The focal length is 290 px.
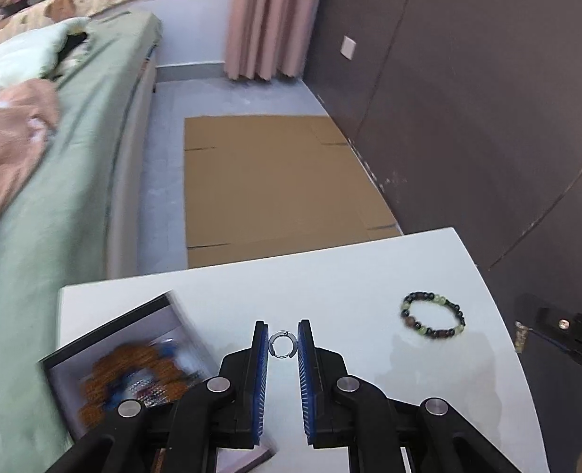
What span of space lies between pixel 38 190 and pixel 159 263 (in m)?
0.477

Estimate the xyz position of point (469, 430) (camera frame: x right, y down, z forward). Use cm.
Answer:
(4.3, 4.4, 4.7)

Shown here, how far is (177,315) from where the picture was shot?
162 mm

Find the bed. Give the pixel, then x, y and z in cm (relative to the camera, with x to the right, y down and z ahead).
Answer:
(58, 181), at (-30.2, -7.9, 28.6)

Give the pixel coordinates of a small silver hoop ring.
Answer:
(282,344)

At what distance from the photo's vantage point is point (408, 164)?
892mm

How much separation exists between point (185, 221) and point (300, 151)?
0.538 m

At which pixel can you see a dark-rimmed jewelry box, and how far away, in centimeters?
(129, 360), 16.2 centimeters

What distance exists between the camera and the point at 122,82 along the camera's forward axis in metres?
0.530

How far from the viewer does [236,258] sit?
0.780 m

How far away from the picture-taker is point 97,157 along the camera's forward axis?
0.363 metres

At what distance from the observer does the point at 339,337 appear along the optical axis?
9.08 inches

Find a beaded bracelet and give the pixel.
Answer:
[433, 315]

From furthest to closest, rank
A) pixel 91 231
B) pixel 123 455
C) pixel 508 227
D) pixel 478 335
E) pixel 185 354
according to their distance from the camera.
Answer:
pixel 508 227
pixel 91 231
pixel 478 335
pixel 185 354
pixel 123 455

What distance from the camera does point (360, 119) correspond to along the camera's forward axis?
110.9 cm

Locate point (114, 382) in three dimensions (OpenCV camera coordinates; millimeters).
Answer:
(-121, 99, 154)

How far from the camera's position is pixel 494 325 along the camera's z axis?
259 millimetres

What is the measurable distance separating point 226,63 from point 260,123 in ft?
1.519

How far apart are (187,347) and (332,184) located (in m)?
0.906

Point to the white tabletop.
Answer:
[374, 266]

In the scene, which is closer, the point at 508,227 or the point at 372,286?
the point at 372,286

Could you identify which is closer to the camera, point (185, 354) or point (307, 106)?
point (185, 354)
